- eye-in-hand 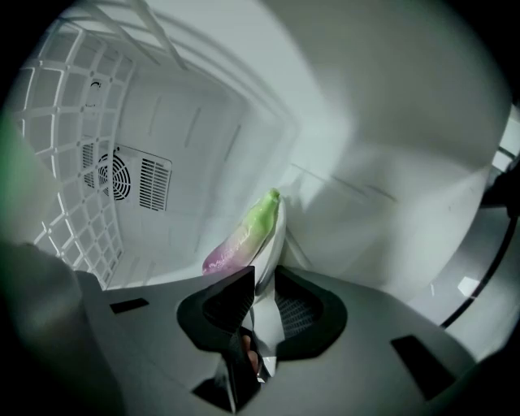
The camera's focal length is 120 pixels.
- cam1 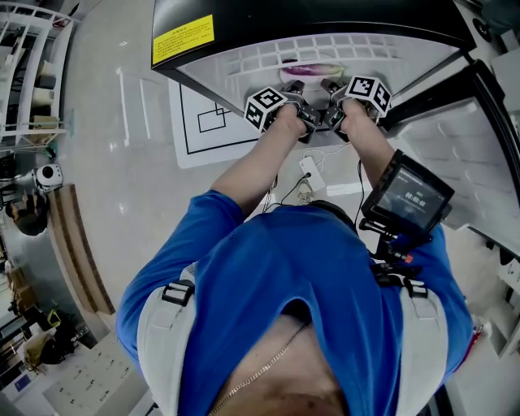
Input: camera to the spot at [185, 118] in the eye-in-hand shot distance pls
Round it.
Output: 13 centimetres
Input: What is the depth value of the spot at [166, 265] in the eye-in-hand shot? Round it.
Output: 22 centimetres
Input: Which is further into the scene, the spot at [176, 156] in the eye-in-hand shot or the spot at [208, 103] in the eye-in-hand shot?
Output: The spot at [176, 156] in the eye-in-hand shot
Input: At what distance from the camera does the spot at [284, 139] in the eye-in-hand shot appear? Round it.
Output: 15 centimetres
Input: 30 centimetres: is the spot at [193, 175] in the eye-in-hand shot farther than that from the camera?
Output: No
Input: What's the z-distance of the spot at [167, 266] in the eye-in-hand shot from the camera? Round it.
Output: 22 centimetres
